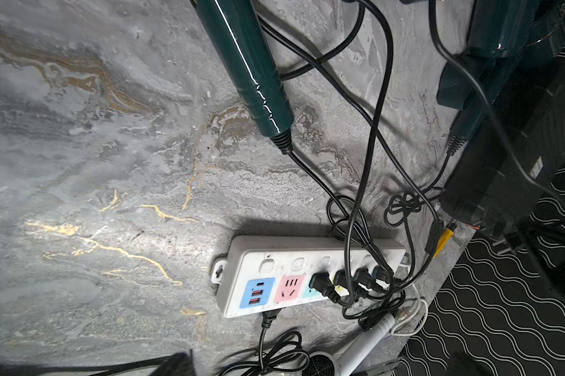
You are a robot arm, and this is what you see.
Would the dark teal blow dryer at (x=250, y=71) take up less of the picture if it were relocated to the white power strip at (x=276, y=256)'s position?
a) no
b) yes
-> b
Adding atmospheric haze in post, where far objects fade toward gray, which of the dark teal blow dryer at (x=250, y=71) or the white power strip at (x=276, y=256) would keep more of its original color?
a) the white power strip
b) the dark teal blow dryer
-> b
